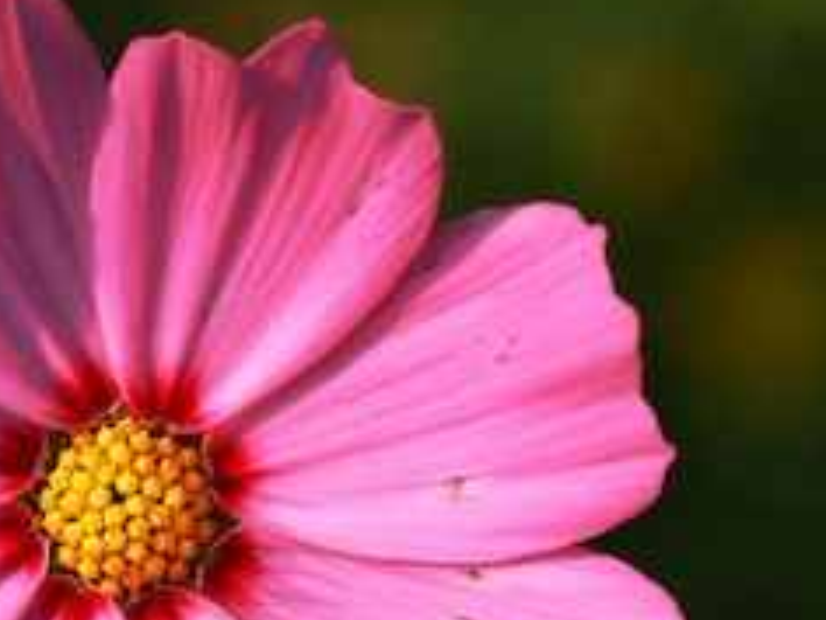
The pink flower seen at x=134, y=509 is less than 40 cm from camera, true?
Yes.
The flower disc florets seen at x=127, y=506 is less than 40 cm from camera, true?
Yes.
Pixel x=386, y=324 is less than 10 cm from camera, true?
No.
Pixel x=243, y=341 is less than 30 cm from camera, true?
Yes.
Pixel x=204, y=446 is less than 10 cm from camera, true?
No.
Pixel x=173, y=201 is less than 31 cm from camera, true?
Yes.
